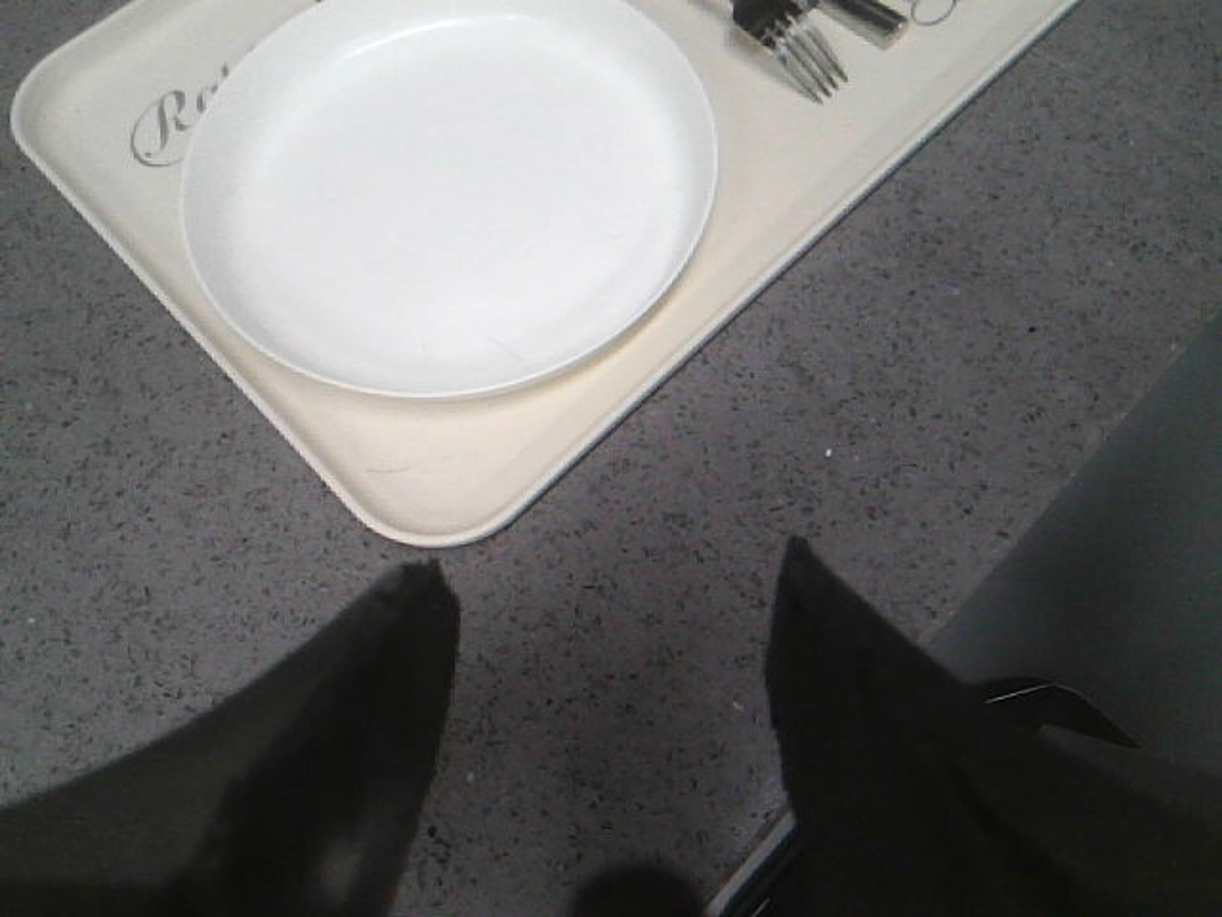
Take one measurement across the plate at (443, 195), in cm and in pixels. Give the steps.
Actual size ~ 18.1 cm
Edges: (182, 198), (711, 198)
Apparent size = 711 - 182 = 529 px
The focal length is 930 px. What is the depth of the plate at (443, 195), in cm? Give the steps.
Depth = focal length * actual size / apparent size = 930 * 18.1 / 529 = 31.8 cm
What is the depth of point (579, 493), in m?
0.291
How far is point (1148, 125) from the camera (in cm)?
33.9
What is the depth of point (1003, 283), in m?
0.314
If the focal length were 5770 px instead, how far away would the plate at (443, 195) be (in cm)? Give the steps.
Depth = focal length * actual size / apparent size = 5770 * 18.1 / 529 = 197.4 cm
